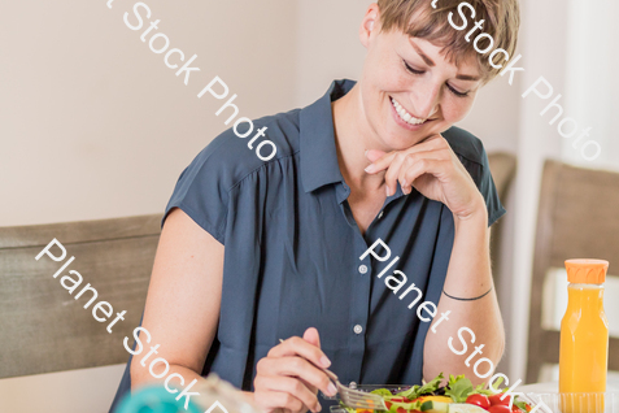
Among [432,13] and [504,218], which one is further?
[504,218]

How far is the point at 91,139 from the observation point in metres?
2.90

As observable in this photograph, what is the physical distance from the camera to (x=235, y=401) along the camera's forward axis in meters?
0.81

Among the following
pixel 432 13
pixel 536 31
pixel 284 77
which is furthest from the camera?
pixel 284 77

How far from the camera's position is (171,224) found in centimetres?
149

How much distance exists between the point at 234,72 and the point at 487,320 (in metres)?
1.72

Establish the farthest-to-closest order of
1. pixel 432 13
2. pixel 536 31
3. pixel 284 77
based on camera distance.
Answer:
pixel 284 77 > pixel 536 31 > pixel 432 13

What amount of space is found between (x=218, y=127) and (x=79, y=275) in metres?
1.61

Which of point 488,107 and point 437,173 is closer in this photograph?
point 437,173

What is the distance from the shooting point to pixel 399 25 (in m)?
1.46

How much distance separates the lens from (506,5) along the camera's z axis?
4.88 feet

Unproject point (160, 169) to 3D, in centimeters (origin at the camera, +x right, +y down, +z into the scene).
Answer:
(-38, -9, 303)

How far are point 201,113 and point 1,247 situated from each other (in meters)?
1.66

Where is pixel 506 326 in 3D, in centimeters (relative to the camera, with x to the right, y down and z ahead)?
(46, 28, 280)

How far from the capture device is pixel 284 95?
329 cm

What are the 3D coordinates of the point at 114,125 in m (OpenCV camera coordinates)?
(-0.48, -0.20, 2.94)

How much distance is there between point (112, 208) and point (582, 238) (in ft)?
4.04

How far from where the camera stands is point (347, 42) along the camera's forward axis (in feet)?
10.4

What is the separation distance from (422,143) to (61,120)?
58.6 inches

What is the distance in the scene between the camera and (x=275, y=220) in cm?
152

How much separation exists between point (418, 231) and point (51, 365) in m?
0.52

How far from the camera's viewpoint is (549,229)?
2.26m

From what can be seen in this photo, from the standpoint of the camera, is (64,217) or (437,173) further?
(64,217)
